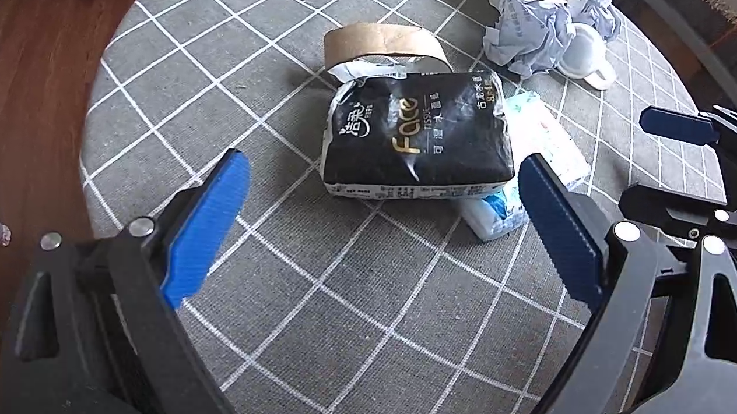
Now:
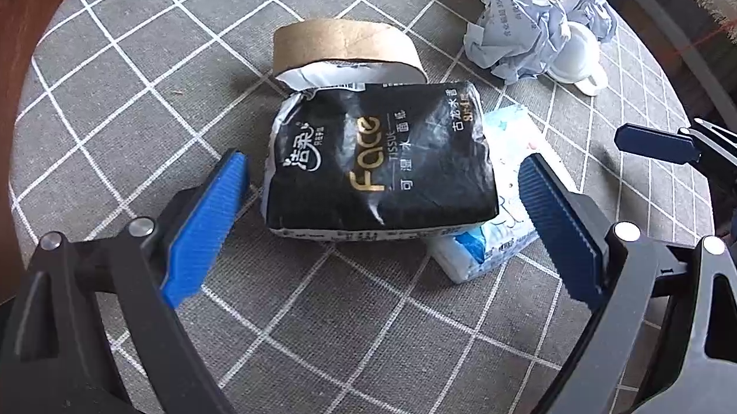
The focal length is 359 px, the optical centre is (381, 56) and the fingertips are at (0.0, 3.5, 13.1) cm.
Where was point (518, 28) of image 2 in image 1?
[528, 29]
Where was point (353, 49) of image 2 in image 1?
[391, 46]
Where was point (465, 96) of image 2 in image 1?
[488, 81]
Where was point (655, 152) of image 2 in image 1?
[675, 133]
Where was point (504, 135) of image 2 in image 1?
[519, 116]
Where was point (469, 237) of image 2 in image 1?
[493, 197]
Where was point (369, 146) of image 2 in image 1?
[408, 119]
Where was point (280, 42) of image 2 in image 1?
[330, 41]
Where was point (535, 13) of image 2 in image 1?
[543, 15]
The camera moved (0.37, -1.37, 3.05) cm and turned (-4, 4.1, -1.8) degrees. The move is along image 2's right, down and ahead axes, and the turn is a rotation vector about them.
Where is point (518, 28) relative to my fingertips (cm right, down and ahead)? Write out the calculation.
Same point in image 1: (528, 29)
Lens distortion: small
With the camera's turn undone = (528, 29) rotated by (4, -4.1, 1.8) degrees = (501, 9)
Shift in y = 9 - 28 = -19 px
Pixels from centre = 9 - 56 = -47 px
Depth = (focal length × move down - pixels from centre × move ahead) / shift = (359 × (-1.37) - (-47) × 3.05) / (-19) = (-491.83 - (-143.35)) / (-19) = -348.48 / (-19) = 18.3 cm
Right of the camera ≈ 7.4 cm
Down from the camera ≈ -1.5 cm
From the fingertips = (right, down, depth) - fingertips = (7.4, -1.5, 18.3) - (0.0, 3.5, 13.1) = (7.4, -5.0, 5.2) cm
Between the fingers? no
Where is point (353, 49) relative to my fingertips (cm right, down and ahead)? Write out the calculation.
Same point in image 1: (391, 46)
Lens distortion: small
With the camera's turn undone = (391, 46) rotated by (4, -4.1, 1.8) degrees = (366, 21)
Shift in y = 21 - 49 = -28 px
Pixels from centre = 21 - 56 = -35 px
Depth = (focal length × move down - pixels from centre × move ahead) / shift = (359 × (-1.37) - (-35) × 3.05) / (-28) = (-491.83 - (-106.75)) / (-28) = -385.08 / (-28) = 13.8 cm
Right of the camera = (x - centre x) × depth / focal length = (353 - 381) × 13.8 / 359 = -1.1 cm
Down from the camera = (y - centre y) × depth / focal length = (49 - 56) × 13.8 / 359 = -0.3 cm
From the fingertips = (right, down, depth) - fingertips = (-1.1, -0.3, 13.8) - (0.0, 3.5, 13.1) = (-1.1, -3.8, 0.7) cm
Between the fingers? no
